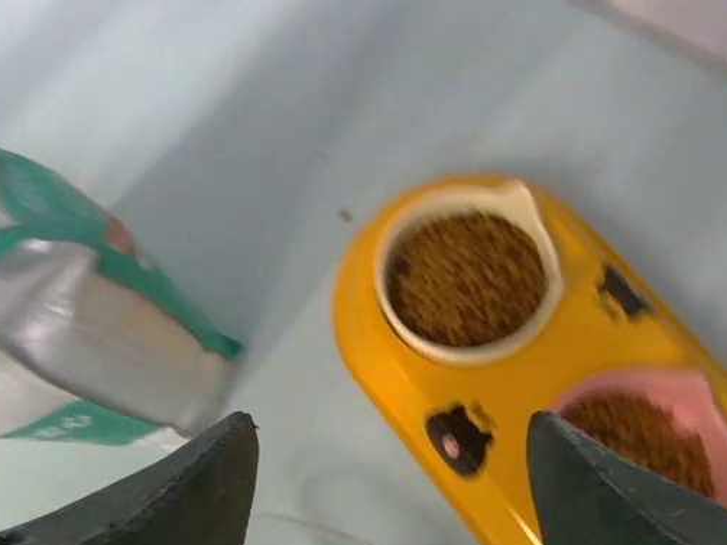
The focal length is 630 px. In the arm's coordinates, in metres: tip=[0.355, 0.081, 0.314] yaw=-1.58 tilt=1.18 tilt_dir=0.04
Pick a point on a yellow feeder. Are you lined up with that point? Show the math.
Yellow feeder: pixel (601, 340)
Going straight down, the gripper lands at: (455, 495)
Error right in the image ~ 0.104 m
Error up in the image ~ 0.098 m
Image right, in the arm's axes = (cos(yaw), sin(yaw)) = (cos(-1.58), sin(-1.58)) = (-0.009, -1.000)
Image up, in the arm's axes = (-sin(yaw), cos(yaw)) = (1.000, -0.009)
Move = error right * image right + error up * image up = 0.104 * (-0.009, -1.000) + 0.098 * (1.000, -0.009) = (0.097, -0.105) m
New position = tip + move = (0.355, 0.081) + (0.097, -0.105) = (0.452, -0.024) m
Length of the move = sqrt(0.097**2 + (-0.105)**2) = 0.143 m
Lined up (within 0.02 m)? 0.143 >= 0.02, so no
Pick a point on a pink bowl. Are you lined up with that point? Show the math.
Pink bowl: pixel (678, 391)
Going straight down, the gripper lands at: (455, 495)
Error right in the image ~ 0.147 m
Error up in the image ~ 0.061 m
Image right, in the arm's axes = (cos(yaw), sin(yaw)) = (cos(-1.58), sin(-1.58)) = (-0.009, -1.000)
Image up, in the arm's axes = (-sin(yaw), cos(yaw)) = (1.000, -0.009)
Move = error right * image right + error up * image up = 0.147 * (-0.009, -1.000) + 0.061 * (1.000, -0.009) = (0.060, -0.148) m
New position = tip + move = (0.355, 0.081) + (0.060, -0.148) = (0.415, -0.067) m
Length of the move = sqrt(0.060**2 + (-0.148)**2) = 0.160 m
Lined up (within 0.02 m)? 0.160 >= 0.02, so no
